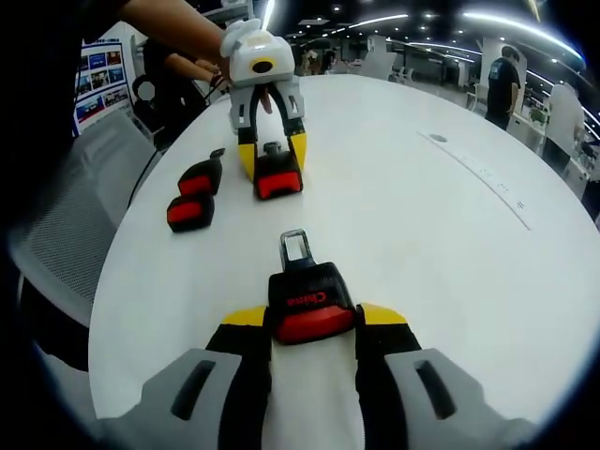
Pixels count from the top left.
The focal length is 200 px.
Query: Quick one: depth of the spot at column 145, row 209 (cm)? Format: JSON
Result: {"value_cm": 23.3}
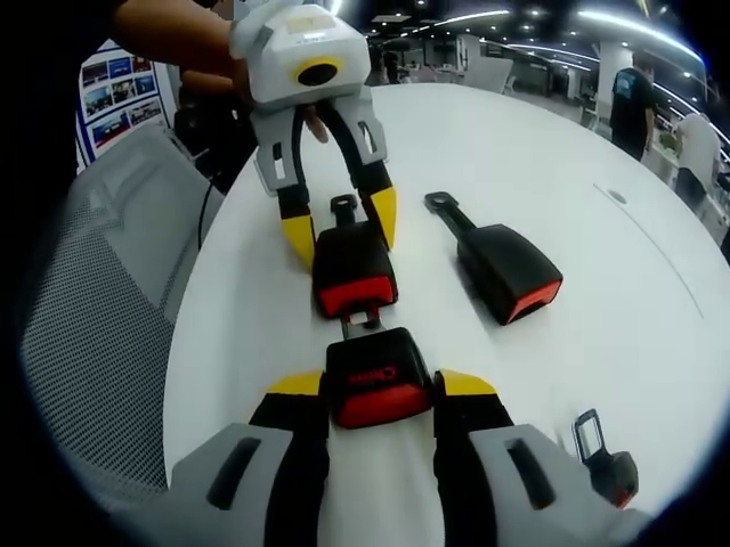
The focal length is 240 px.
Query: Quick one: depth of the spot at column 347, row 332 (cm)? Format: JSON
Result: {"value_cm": 14.5}
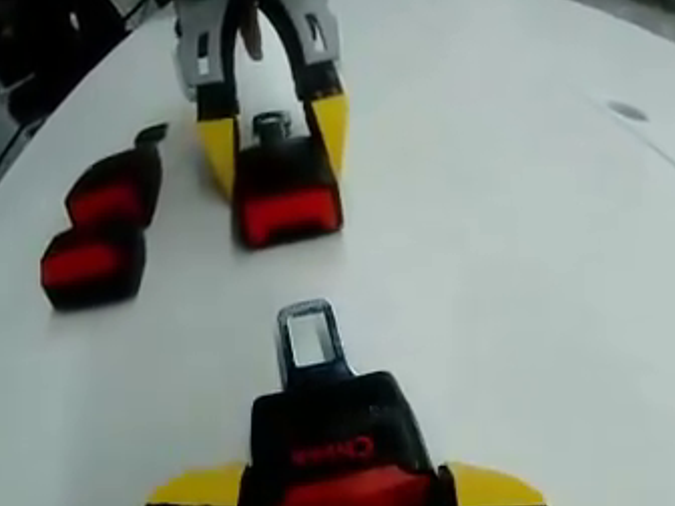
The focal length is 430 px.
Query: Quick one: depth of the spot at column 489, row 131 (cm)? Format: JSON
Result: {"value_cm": 28.4}
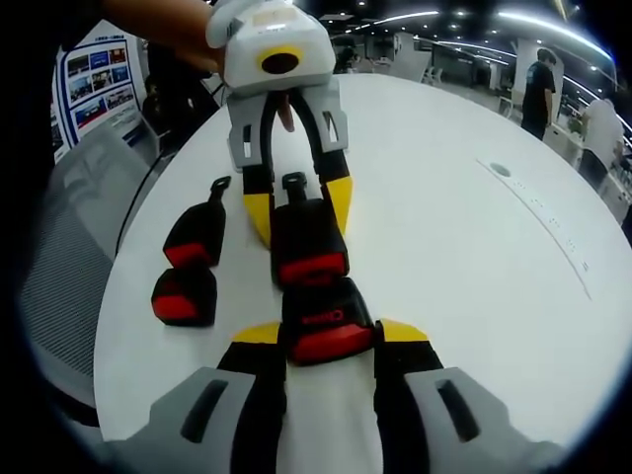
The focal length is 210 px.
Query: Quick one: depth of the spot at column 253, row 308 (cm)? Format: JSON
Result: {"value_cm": 13.7}
